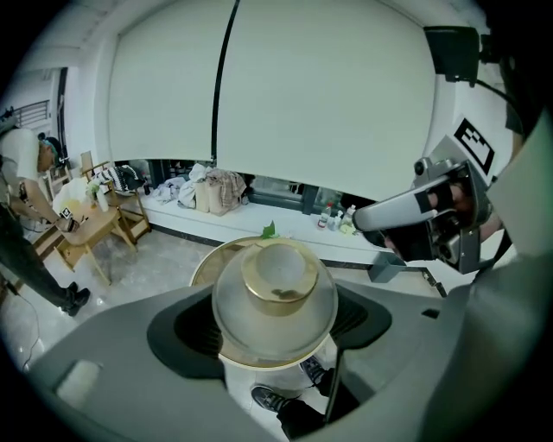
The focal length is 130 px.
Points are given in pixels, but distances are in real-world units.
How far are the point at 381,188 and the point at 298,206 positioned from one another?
758 mm

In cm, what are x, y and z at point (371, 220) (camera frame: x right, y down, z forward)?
(9.9, 0.2, 11.6)

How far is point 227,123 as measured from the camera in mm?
802

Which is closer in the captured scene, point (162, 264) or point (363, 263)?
point (162, 264)

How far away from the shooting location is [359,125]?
2.339ft

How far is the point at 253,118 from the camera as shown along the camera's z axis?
779 mm

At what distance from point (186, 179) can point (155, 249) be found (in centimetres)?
80.2

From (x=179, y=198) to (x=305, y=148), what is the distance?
3.379ft

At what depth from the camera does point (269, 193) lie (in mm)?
1325

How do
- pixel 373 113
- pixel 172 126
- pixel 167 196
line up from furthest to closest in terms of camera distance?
pixel 167 196 > pixel 172 126 > pixel 373 113

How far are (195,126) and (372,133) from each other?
134.8 centimetres

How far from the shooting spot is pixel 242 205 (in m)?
1.15

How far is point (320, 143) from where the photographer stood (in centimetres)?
82.1

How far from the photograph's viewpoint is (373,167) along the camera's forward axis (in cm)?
84.3

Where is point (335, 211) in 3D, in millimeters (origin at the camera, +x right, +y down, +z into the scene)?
(587, -73, 1202)

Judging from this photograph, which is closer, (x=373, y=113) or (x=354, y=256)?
(x=373, y=113)

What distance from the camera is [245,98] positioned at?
707 millimetres
